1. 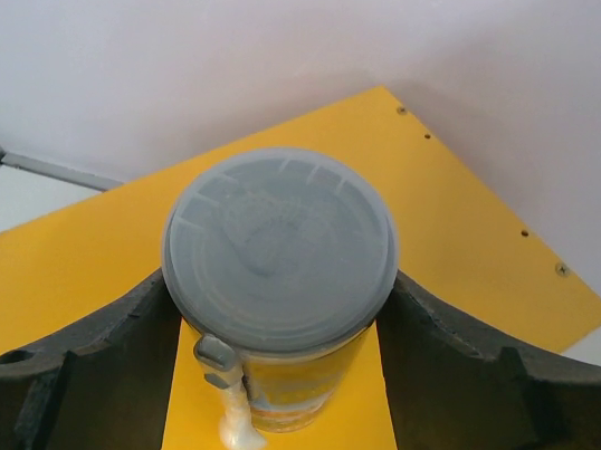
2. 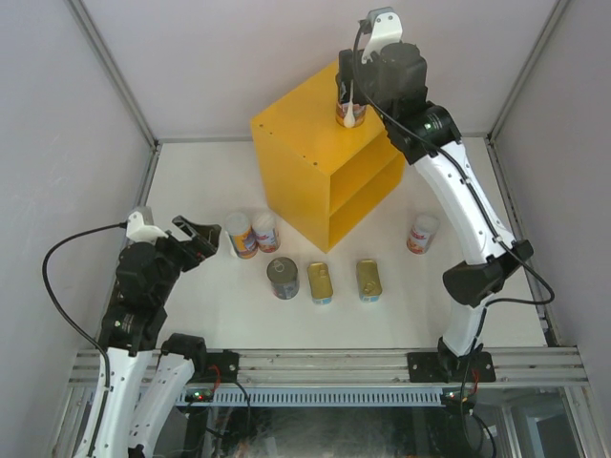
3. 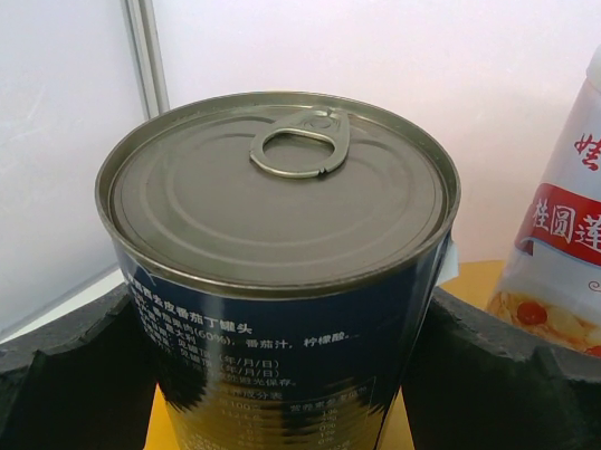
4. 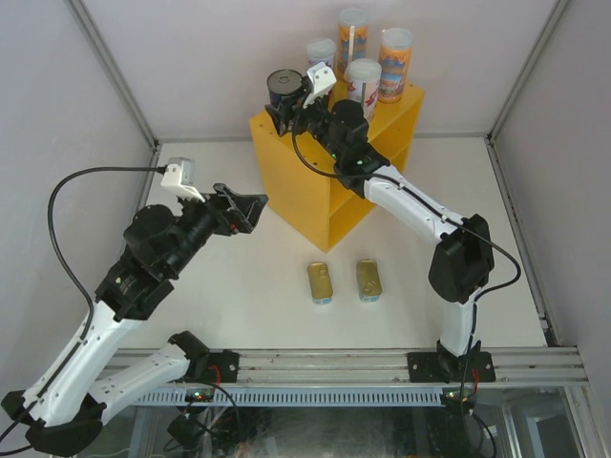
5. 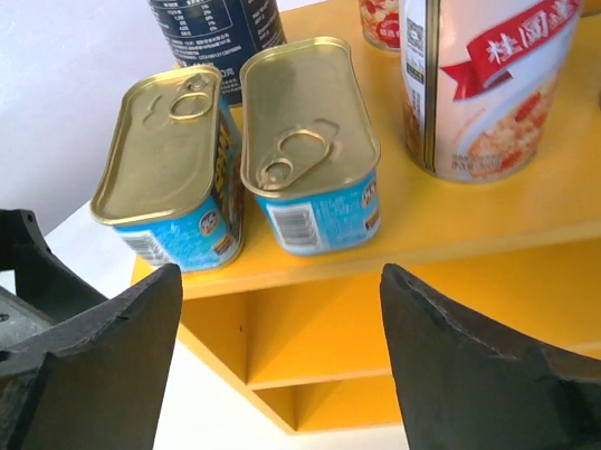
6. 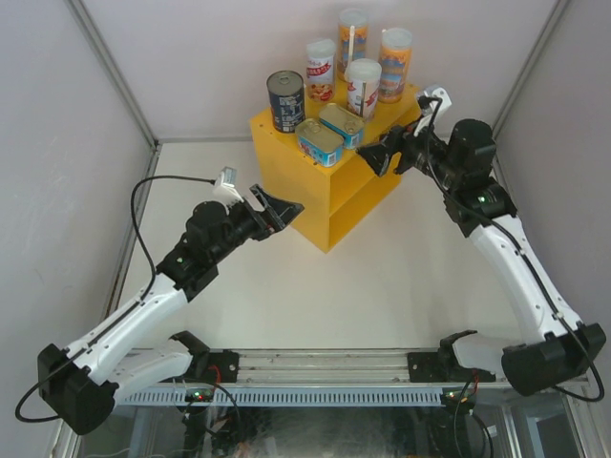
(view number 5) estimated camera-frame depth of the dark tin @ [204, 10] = 9.1 inches
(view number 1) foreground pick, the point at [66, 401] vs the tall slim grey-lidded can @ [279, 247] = the point at [66, 401]
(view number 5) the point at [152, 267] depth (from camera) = 8.2 inches
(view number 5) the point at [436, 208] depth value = 8.2 inches
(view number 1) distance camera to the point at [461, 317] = 3.9 inches
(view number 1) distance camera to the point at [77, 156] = 28.7 inches
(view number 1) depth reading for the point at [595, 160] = 18.0 inches
